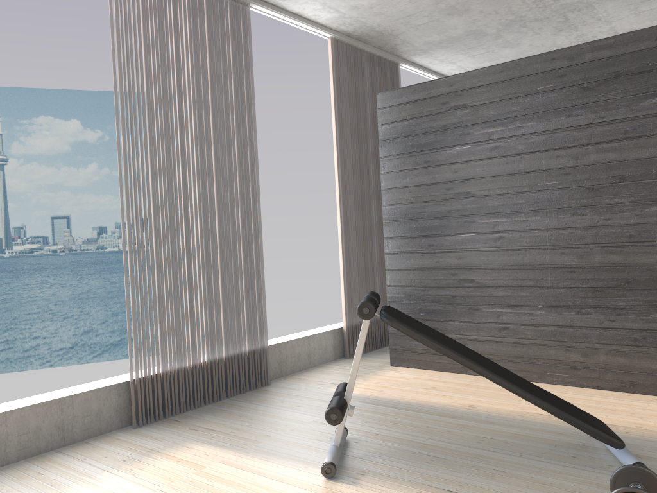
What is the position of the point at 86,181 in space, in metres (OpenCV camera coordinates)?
(-13.01, -3.51, 30.64)

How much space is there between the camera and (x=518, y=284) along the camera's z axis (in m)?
3.82

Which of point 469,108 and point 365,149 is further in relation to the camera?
point 365,149

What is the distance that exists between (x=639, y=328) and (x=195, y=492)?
8.72 ft

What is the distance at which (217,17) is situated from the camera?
3827mm

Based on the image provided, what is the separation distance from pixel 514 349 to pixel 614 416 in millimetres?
895

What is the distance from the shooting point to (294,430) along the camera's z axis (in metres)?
3.07

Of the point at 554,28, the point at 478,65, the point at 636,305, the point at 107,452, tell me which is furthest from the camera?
the point at 478,65

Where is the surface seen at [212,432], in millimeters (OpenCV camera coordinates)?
(-634, 1015, 3099)

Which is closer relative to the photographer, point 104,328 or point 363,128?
point 363,128

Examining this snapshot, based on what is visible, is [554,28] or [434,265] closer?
[434,265]

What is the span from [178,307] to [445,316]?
1907mm

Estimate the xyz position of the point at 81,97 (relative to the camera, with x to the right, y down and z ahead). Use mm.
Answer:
(-13262, -7985, 30587)

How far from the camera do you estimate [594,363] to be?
11.6 ft

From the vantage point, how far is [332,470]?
2415 mm

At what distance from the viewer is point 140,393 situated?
10.7ft

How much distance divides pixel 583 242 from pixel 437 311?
1.14 meters

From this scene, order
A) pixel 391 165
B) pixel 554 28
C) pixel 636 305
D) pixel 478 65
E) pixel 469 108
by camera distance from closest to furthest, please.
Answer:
1. pixel 636 305
2. pixel 469 108
3. pixel 391 165
4. pixel 554 28
5. pixel 478 65

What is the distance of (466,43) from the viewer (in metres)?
5.28

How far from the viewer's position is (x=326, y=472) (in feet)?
7.94

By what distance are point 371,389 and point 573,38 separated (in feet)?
12.5

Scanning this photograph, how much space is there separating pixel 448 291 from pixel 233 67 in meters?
2.20

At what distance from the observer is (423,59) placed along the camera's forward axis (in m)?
5.67
